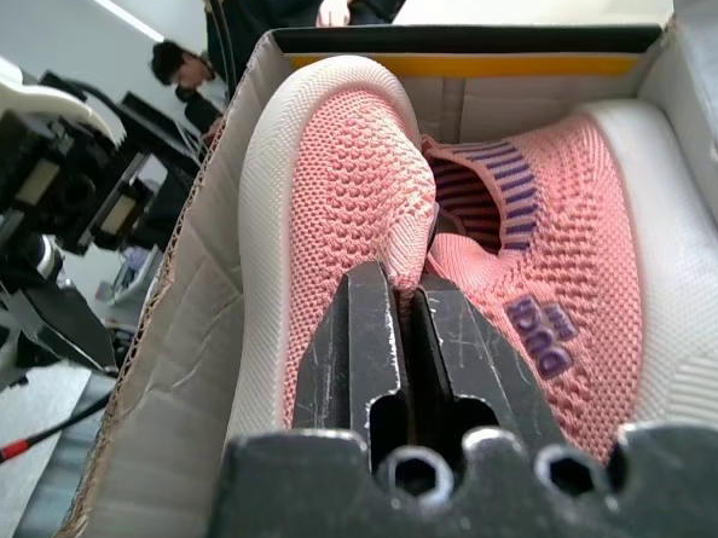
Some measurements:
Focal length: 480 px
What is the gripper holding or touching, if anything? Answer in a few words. A pink knit shoe
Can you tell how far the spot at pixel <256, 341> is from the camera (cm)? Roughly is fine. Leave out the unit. 11
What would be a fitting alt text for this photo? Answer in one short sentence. A robot gripper reaches into a cardboard box containing a pair of pink knit shoes with white soles.
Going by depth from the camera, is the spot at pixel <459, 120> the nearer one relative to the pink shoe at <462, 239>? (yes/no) No
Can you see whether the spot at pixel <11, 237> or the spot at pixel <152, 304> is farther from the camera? spot at pixel <11, 237>
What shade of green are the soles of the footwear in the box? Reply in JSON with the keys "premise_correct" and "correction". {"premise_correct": false, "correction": "The soles are white, not green."}
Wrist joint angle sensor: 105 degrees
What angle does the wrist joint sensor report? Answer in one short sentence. The wrist joint sensor reports 105 degrees.
